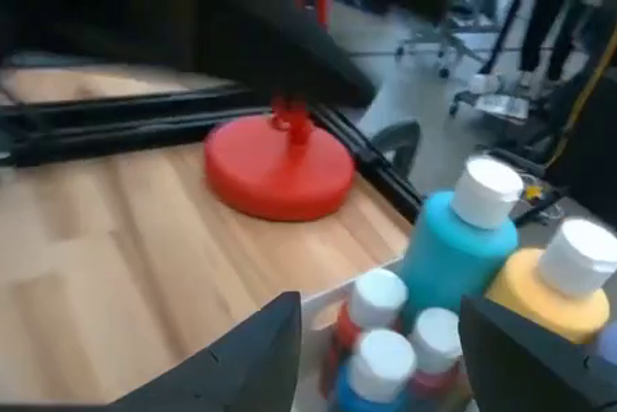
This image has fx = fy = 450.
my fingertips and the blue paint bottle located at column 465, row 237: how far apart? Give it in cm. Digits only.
11.3
